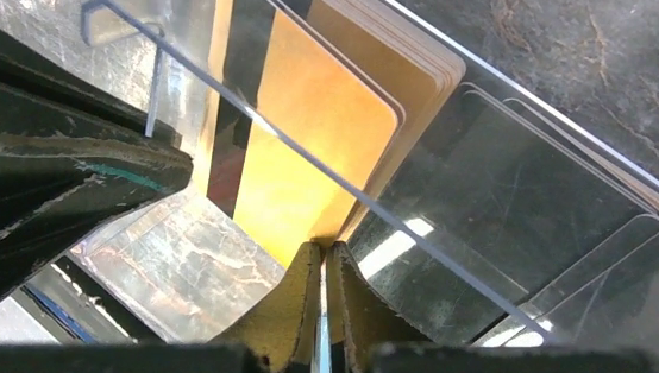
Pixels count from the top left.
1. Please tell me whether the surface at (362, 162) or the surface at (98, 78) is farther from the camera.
surface at (98, 78)
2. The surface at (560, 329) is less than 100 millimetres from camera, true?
No
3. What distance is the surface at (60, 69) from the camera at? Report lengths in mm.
114
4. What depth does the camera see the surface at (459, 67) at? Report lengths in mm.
126
